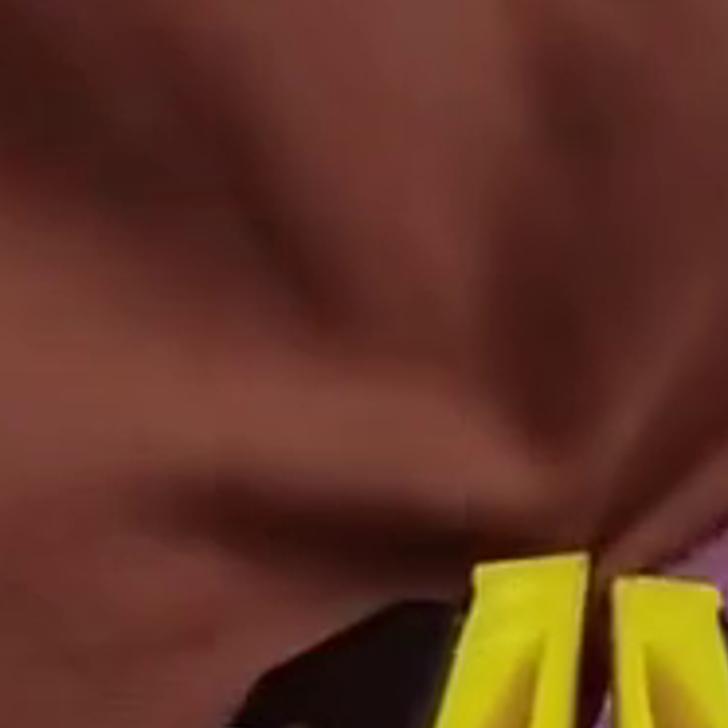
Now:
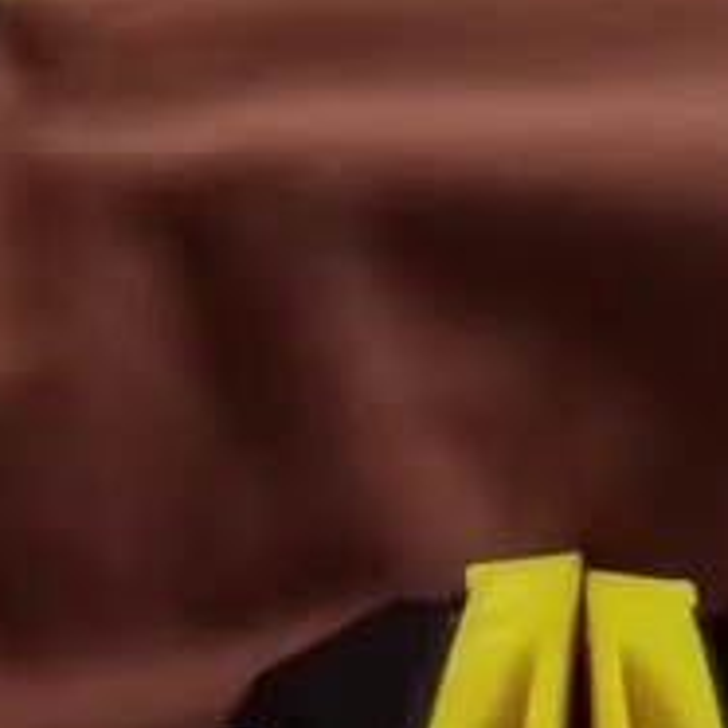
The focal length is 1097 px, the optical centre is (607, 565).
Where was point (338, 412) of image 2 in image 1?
[577, 136]
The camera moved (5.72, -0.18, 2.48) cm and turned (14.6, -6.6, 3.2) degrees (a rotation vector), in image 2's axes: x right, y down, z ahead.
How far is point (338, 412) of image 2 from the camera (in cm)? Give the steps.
Same point in image 1: (577, 136)
Lens distortion: too large to triangulate
Depth ≈ 17.3 cm
